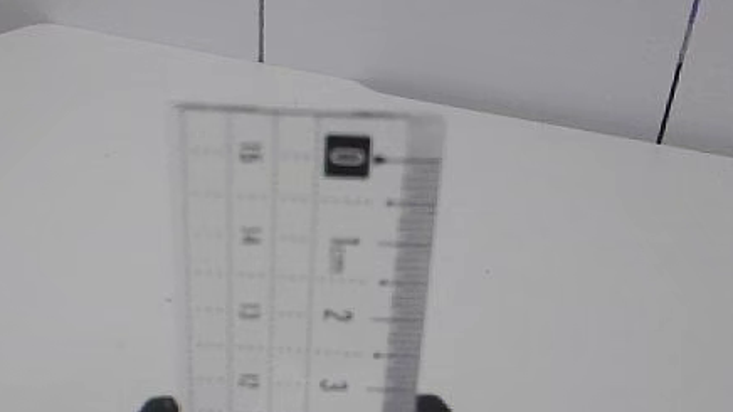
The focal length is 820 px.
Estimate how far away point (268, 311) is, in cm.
9.7
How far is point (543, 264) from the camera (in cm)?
52.0
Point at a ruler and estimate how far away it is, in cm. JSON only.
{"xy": [305, 204], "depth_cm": 9.0}
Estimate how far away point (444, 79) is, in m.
0.79
